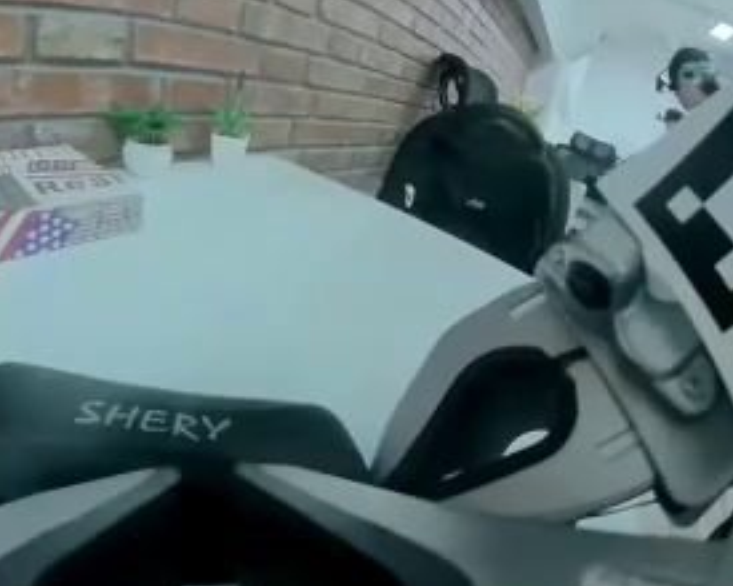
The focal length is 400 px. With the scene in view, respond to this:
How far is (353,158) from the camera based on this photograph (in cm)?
97.7

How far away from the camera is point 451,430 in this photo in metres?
0.173

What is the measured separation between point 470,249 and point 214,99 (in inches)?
16.17

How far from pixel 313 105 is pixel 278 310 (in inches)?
22.61

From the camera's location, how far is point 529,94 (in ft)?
8.809

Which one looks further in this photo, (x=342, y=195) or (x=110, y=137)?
(x=342, y=195)

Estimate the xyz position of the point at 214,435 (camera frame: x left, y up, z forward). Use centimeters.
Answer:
(4.5, -4.6, 11.8)

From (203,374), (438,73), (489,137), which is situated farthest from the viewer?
(438,73)

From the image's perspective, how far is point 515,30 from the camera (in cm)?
185.4

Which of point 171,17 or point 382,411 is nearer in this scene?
point 382,411

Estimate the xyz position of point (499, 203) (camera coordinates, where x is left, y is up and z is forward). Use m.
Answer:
(-0.219, 0.140, 0.687)

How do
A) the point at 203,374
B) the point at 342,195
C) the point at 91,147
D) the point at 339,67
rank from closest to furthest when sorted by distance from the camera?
the point at 203,374, the point at 91,147, the point at 342,195, the point at 339,67

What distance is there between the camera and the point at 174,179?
43.8cm

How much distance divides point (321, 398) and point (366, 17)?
803 mm

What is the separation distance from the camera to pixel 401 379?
287 mm

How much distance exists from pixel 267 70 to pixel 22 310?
54.8 cm

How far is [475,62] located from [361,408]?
1618mm

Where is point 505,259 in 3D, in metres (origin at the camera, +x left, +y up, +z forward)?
(-0.228, 0.052, 0.702)

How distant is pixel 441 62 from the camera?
1145 mm

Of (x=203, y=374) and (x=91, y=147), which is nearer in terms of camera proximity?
(x=203, y=374)

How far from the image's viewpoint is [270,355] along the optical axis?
0.831 feet

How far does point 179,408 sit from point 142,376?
99 mm

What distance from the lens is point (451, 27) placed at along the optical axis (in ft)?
3.810
